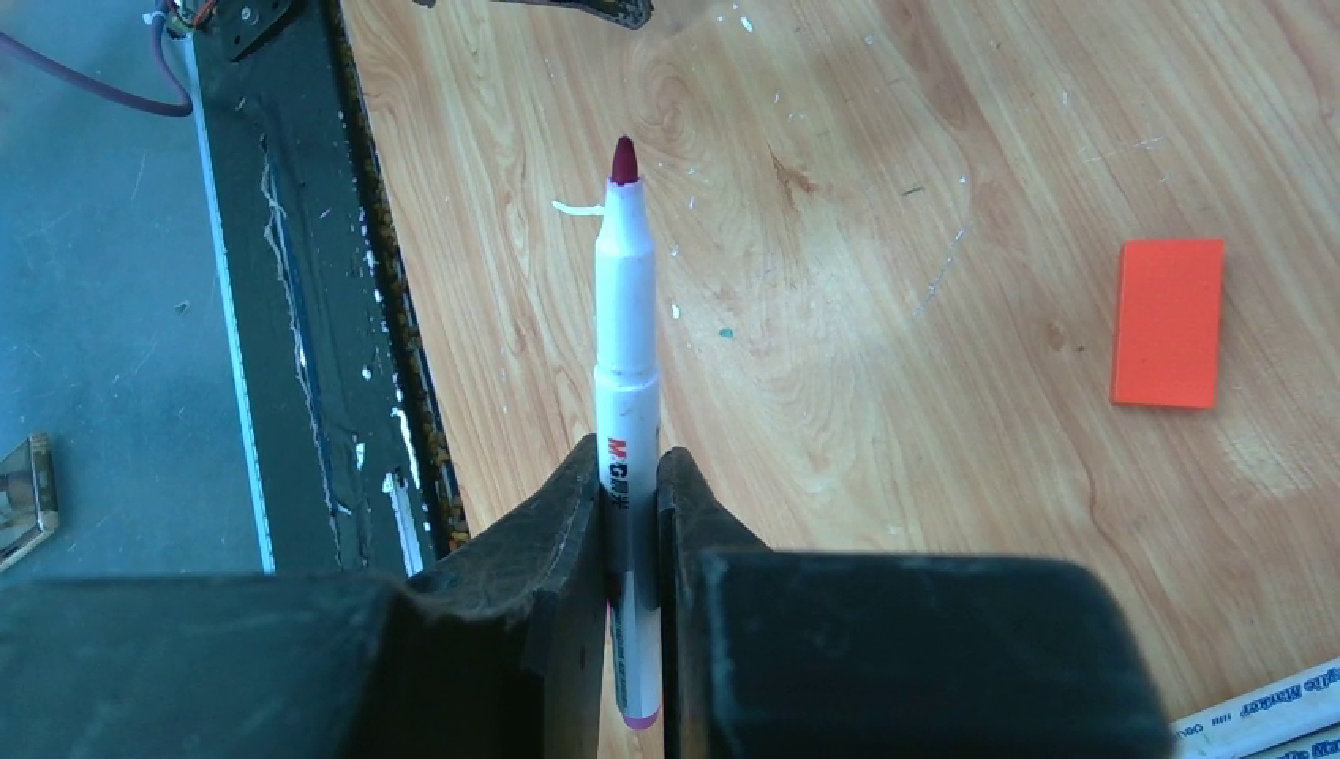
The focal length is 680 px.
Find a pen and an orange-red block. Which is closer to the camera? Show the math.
Pen: at (626, 245), depth ~ 9.5 cm
Orange-red block: at (1170, 283), depth ~ 20.0 cm
Depths: 9.5 < 20.0
Answer: pen
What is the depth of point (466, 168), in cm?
34.9
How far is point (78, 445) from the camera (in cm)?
49.2
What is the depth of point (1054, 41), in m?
0.232
